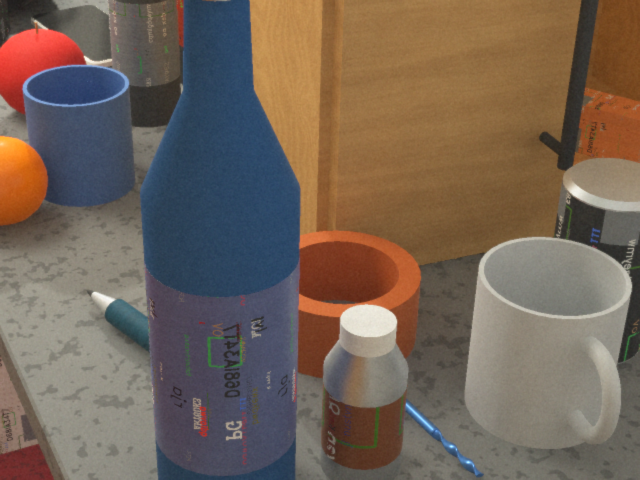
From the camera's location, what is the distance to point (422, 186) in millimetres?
801

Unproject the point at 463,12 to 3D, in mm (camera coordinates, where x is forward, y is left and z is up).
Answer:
(744, -93, 148)

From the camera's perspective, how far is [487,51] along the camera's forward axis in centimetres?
76.6

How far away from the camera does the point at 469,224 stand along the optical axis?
2.740 feet

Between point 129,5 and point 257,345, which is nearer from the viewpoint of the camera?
point 257,345

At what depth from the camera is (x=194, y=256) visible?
521 millimetres

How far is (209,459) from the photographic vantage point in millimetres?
582

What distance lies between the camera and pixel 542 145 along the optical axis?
0.825 m

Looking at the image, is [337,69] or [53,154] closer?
[337,69]

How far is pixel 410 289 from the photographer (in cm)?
72.6

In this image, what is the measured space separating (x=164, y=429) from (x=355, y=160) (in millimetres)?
256

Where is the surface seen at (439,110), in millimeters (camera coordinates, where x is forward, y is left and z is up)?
(775, -81, 88)

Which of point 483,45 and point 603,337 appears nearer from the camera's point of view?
point 603,337

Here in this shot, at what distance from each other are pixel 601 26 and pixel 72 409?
65.6 cm

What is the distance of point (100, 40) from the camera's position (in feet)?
3.893

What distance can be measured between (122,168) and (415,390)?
0.327 metres

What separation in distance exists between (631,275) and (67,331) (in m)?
0.365
